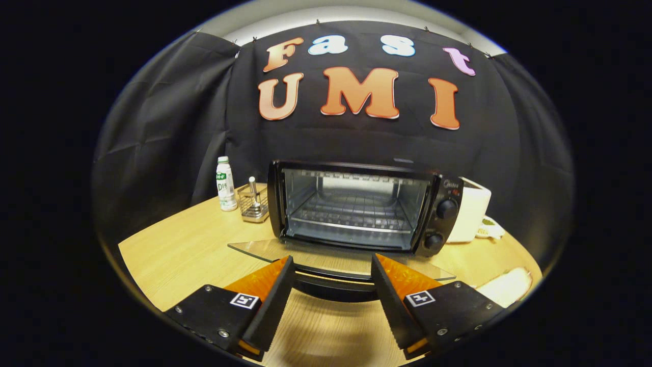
measured distance the surface at (316, 253) to the surface at (328, 80) - 78.9 centimetres
the surface at (328, 80) z distance from camera - 61.5 centimetres
camera depth of the surface at (306, 308) - 17.3 centimetres
the surface at (403, 270) camera depth - 10.6 centimetres
closer to viewer the surface at (260, 234) vs the surface at (256, 131) - The surface at (260, 234)
distance camera to the surface at (316, 253) - 29.6 centimetres
the surface at (332, 119) z distance from camera - 67.2 centimetres
